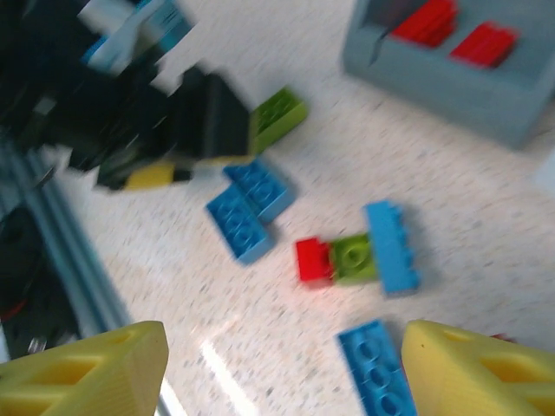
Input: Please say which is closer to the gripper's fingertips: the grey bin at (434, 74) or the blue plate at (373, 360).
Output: The blue plate.
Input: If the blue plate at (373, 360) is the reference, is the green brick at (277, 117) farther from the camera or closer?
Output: Farther.
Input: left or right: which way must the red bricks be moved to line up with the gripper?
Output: Left.
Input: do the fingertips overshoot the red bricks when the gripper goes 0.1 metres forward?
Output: No.
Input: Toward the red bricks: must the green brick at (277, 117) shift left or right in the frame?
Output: Right.
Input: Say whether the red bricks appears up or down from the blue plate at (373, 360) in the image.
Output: Up.
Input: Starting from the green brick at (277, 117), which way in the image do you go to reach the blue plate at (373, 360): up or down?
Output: Down.
